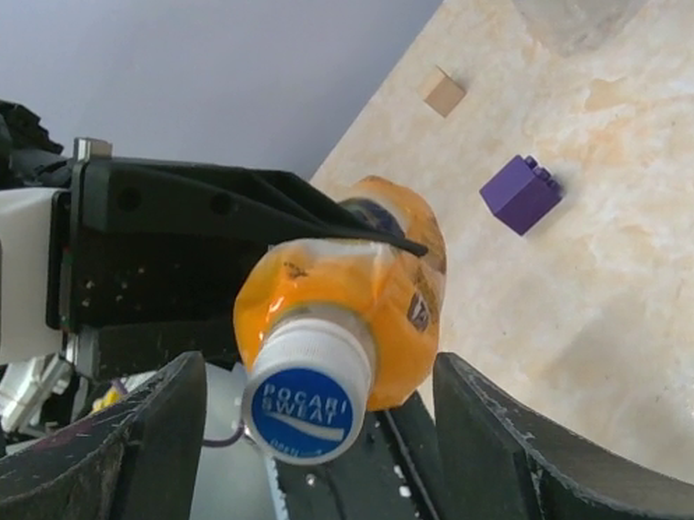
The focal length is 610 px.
Query: To shrink the gap between the orange bottle at (338, 304) and the purple cube at (522, 192), which way in the picture should the orange bottle at (338, 304) be slid, left or right?
Result: right
Query: Counting items across the picture from one side, which side, right or left, should you count from for the purple cube at (522, 192) to be counted after the white-blue cap at (305, 396)?
Result: left
Query: Would a camera move just long enough to touch the white-blue cap at (305, 396) be too short to touch the purple cube at (522, 192)?
Result: yes
